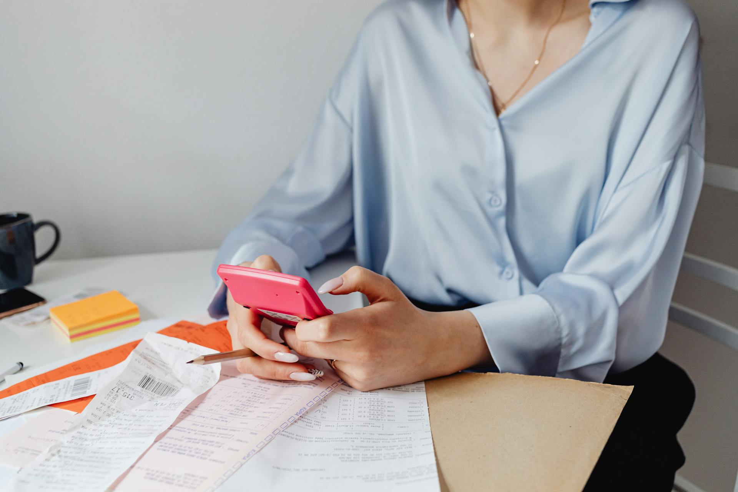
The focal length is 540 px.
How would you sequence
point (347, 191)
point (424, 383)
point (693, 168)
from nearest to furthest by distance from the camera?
point (424, 383) → point (693, 168) → point (347, 191)

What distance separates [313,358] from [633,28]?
0.68m

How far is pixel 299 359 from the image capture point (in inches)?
26.9

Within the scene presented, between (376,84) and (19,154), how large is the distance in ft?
2.54

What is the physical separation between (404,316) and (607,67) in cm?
51

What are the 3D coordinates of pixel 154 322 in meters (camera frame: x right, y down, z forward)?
(-0.33, 0.12, 0.83)

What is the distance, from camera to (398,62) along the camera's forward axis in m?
0.91

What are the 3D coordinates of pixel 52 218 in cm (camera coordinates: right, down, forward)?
(-70, -6, 119)

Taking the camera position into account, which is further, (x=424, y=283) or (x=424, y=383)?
(x=424, y=283)

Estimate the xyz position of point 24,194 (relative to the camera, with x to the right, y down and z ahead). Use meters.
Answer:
(-0.74, -0.11, 1.16)

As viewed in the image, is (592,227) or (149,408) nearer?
(149,408)

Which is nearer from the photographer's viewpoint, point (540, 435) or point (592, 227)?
point (540, 435)

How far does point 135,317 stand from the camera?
85 cm

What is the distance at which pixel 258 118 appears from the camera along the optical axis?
117 centimetres

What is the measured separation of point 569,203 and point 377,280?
392 millimetres

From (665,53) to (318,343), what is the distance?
66cm

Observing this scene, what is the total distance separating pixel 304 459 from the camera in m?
0.51

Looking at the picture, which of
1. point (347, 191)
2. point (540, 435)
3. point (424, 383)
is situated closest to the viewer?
point (540, 435)

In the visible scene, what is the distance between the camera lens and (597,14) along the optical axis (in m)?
0.84

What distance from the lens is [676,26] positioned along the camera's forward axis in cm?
80

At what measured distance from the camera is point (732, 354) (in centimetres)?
113

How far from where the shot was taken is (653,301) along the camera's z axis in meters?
0.84

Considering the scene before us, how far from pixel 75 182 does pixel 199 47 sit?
0.40 m
